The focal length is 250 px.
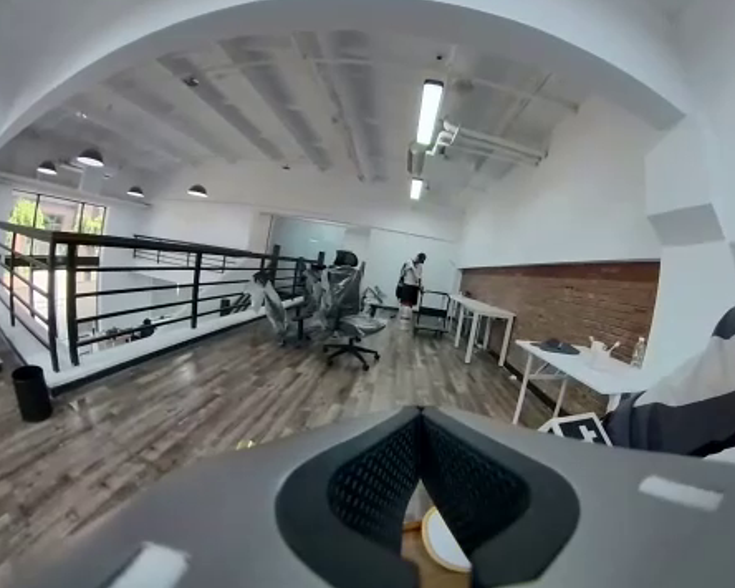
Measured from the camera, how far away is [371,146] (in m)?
4.380

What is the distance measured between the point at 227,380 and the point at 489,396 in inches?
92.52

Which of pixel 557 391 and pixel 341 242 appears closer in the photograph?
pixel 557 391

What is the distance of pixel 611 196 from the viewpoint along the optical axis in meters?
1.240

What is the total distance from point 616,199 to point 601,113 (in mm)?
897

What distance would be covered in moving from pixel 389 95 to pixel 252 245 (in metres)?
3.901

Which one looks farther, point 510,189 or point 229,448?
point 510,189

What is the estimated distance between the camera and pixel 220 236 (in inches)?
200.00

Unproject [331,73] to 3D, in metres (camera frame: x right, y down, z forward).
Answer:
(-0.555, -2.700, 2.513)

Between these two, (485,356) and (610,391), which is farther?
(485,356)

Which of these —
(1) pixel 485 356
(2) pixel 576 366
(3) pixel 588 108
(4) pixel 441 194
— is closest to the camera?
(2) pixel 576 366

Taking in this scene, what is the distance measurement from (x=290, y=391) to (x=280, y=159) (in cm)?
493.1

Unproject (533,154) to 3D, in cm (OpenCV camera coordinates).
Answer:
(188.3, -165.1, 226.2)

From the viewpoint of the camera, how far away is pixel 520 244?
2766 mm

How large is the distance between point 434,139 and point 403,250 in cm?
269.9

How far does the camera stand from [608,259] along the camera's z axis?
128.5 centimetres

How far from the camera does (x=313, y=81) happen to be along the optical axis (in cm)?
282.8

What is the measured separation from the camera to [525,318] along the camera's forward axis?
2.680 meters

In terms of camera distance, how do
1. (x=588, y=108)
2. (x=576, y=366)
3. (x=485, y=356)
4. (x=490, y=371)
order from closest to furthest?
(x=576, y=366)
(x=588, y=108)
(x=490, y=371)
(x=485, y=356)

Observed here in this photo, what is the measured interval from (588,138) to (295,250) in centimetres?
529.9

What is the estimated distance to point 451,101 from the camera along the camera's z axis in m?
2.458

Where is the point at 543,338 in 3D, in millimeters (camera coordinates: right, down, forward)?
(1838, 495, 2206)

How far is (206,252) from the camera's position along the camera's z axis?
259.0 centimetres
